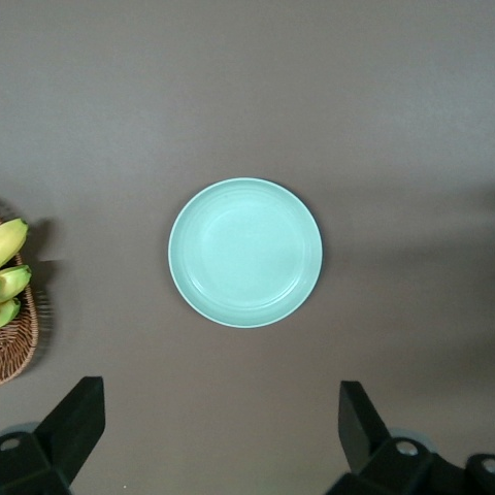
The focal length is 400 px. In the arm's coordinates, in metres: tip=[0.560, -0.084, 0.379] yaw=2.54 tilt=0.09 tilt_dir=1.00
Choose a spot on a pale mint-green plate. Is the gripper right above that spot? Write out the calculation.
Pale mint-green plate: at (245, 244)
Going straight down, the gripper lands at: (239, 247)
Gap right in the image ≈ 0.009 m
Gap up in the image ≈ 0.003 m
Image right, in the arm's axes = (cos(yaw), sin(yaw)) = (cos(2.54), sin(2.54)) = (-0.824, 0.566)
Image up, in the arm's axes = (-sin(yaw), cos(yaw)) = (-0.566, -0.824)
Move = gap right × image right + gap up × image up = 0.009 × (-0.824, 0.566) + 0.003 × (-0.566, -0.824) = (-0.009, 0.003) m
Goal = tip + move = (0.560, -0.084) + (-0.009, 0.003) = (0.551, -0.081) m
Length of the move = √((-0.009)² + 0.003²) = 0.009 m
Lined up (within 0.02 m)? 0.009 < 0.02, so yes
